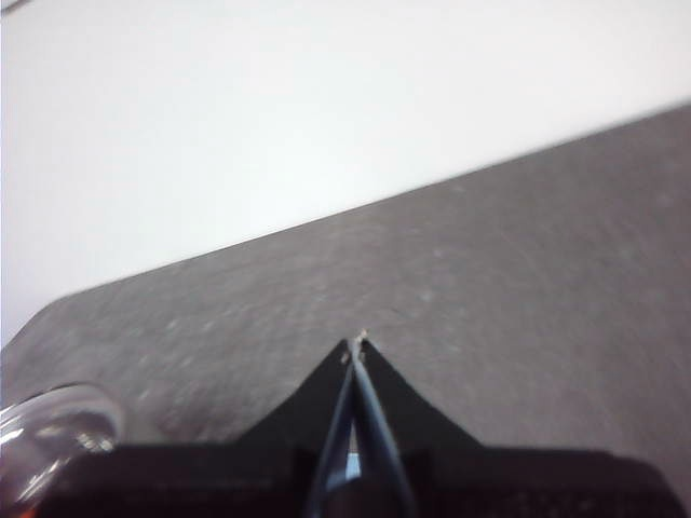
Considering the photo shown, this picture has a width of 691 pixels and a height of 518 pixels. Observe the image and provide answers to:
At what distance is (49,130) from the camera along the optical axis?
814 millimetres

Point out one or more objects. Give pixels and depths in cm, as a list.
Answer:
- lid (50, 427): 44.1 cm

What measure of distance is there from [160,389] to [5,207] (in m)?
0.558

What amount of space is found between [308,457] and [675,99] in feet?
2.623

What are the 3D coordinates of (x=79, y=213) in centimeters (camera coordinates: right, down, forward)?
(-50.7, -8.2, 90.3)

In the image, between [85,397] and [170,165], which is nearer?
[85,397]

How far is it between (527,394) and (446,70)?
470 mm

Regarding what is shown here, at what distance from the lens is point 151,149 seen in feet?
2.674

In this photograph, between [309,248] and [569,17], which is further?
[309,248]

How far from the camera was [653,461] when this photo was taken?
13.24 inches

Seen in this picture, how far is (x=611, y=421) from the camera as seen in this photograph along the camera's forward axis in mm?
369

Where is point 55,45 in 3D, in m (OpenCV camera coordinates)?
(-0.449, -0.319, 0.733)

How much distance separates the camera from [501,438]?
39.3 cm

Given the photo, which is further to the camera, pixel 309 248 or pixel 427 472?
pixel 309 248

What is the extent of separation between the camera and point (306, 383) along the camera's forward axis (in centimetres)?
10.2

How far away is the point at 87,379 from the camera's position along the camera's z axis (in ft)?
2.358

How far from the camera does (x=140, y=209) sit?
887 millimetres

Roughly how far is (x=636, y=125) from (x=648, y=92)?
0.049 metres
